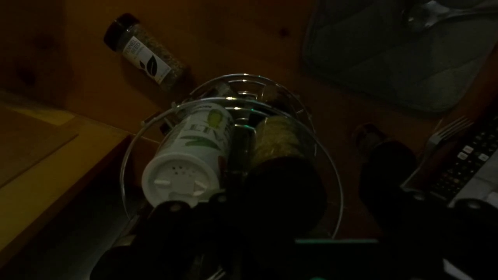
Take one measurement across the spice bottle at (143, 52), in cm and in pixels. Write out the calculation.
Real span ≈ 3.8 cm
Opposite edges: (133, 64), (155, 39)
Span in pixels = sqrt((155 - 133)^2 + (64 - 39)^2) = 33 px
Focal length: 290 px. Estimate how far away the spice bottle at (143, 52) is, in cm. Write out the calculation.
Distance = focal length * real span / span in pixels = 290 * 3.8 / 33 = 33.4 cm
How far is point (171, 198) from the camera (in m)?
0.16
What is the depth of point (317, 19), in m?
0.33
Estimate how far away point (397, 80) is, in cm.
34.6
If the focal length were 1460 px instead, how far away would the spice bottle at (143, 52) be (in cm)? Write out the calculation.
Distance = focal length * real span / span in pixels = 1460 * 3.8 / 33 = 168.1 cm
